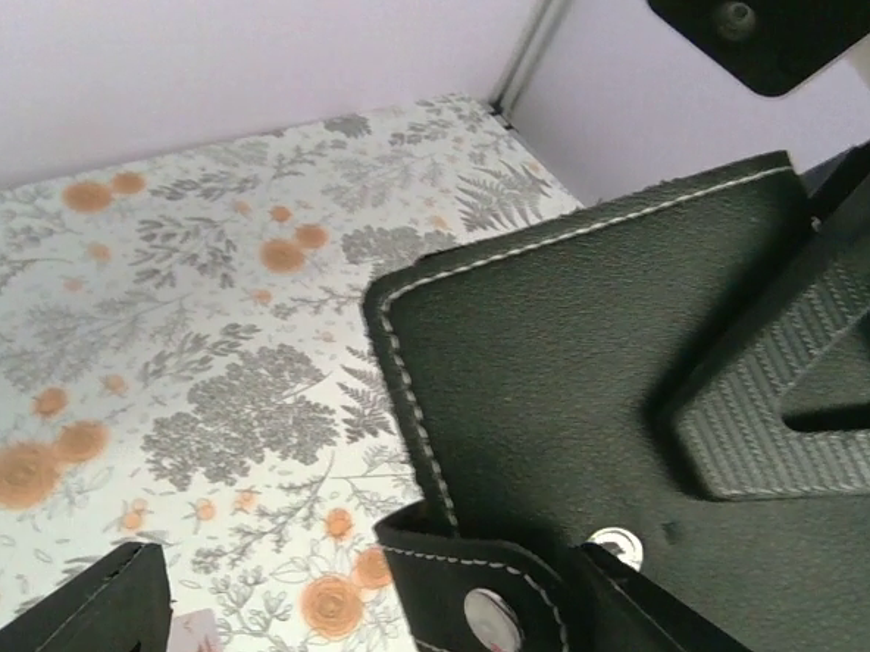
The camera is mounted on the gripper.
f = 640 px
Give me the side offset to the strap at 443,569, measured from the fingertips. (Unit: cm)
Right 1.2 centimeters

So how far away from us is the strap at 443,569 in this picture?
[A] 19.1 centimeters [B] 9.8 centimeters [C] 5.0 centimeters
B

